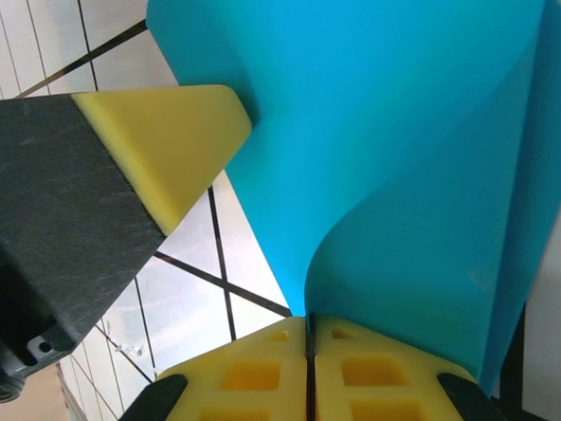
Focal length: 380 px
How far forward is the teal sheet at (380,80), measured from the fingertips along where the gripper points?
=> 1.1 cm
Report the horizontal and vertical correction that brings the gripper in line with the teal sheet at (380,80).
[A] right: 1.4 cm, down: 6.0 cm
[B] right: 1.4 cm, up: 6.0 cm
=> [B] right: 1.4 cm, up: 6.0 cm
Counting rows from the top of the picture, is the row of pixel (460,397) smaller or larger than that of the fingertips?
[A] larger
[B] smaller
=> [A] larger
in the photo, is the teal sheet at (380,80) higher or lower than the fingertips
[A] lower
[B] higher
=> [B] higher
